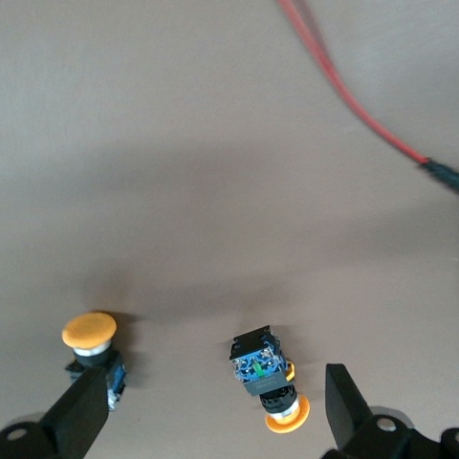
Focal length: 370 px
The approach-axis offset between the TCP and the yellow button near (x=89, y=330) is 117 millimetres.
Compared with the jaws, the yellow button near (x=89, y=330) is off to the left.
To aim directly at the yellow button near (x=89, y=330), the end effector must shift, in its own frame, down.
